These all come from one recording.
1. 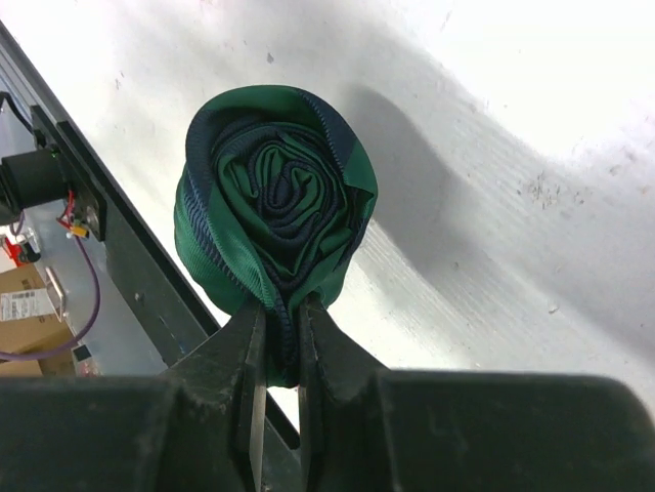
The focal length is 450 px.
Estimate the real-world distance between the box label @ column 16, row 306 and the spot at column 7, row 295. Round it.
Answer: 4cm
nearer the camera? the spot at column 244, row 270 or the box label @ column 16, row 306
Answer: the spot at column 244, row 270
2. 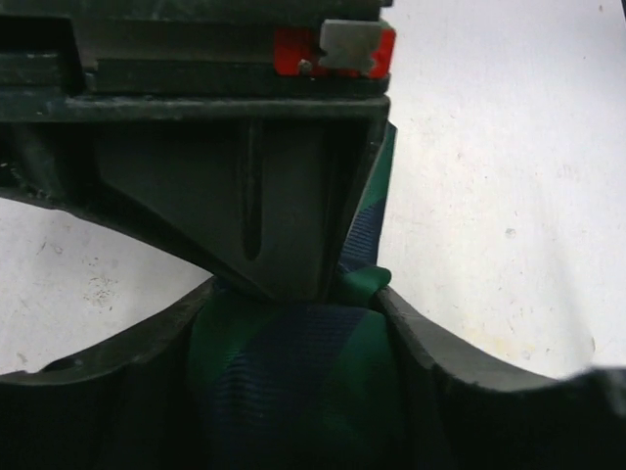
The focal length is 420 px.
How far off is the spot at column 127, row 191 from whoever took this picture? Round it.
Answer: 9cm
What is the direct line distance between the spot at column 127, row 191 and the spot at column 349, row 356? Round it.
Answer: 6cm
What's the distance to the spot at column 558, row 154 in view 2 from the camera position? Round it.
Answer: 21cm
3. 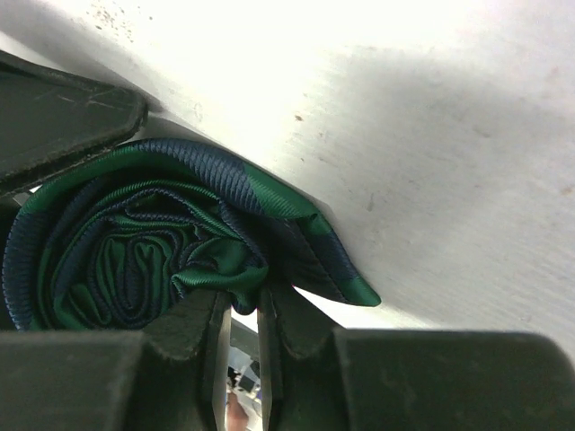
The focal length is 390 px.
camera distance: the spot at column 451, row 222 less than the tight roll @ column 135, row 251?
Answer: yep
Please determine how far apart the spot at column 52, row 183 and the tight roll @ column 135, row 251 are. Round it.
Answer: 3cm
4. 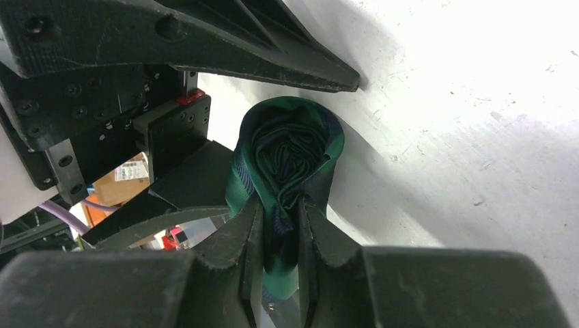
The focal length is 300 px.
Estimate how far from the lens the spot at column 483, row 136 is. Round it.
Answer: 10cm
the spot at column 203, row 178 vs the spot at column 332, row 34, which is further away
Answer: the spot at column 203, row 178
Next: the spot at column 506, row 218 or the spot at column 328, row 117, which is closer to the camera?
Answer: the spot at column 506, row 218
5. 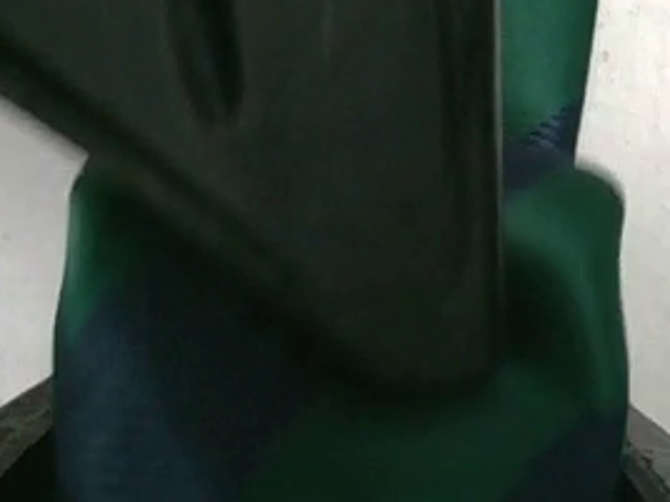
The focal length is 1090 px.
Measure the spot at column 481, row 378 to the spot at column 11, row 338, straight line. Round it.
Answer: 8cm
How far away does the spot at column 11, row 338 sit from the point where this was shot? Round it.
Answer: 16cm
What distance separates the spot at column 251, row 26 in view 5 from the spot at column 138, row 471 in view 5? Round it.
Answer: 4cm
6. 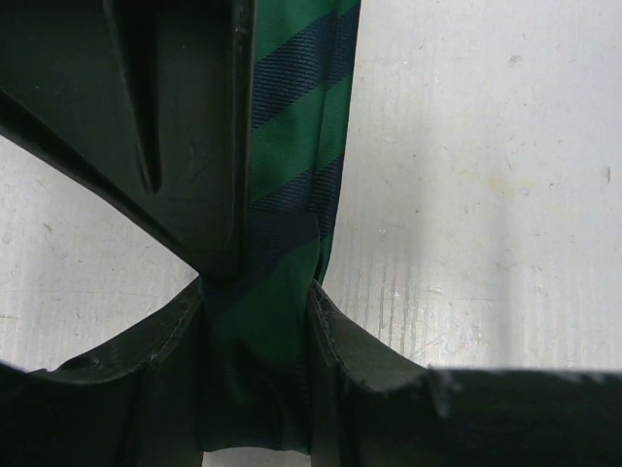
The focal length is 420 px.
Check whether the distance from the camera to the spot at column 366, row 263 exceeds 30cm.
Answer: nope
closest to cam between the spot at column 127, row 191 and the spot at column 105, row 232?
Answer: the spot at column 127, row 191
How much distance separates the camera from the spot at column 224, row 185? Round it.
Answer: 10cm
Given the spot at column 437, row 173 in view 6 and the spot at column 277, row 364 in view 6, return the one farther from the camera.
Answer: the spot at column 437, row 173 in view 6
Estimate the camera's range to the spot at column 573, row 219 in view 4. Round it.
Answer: 9cm
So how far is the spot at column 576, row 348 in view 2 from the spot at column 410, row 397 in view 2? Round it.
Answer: 12cm
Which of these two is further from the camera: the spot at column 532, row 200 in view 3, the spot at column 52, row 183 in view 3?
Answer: the spot at column 52, row 183 in view 3
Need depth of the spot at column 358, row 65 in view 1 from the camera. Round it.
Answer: 18cm
